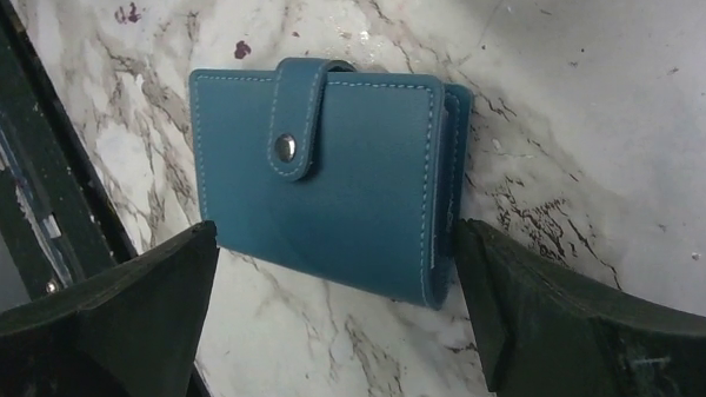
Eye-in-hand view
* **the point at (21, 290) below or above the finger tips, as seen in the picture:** below
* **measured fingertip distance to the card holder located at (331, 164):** 2.3 centimeters
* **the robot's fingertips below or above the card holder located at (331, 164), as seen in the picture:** below
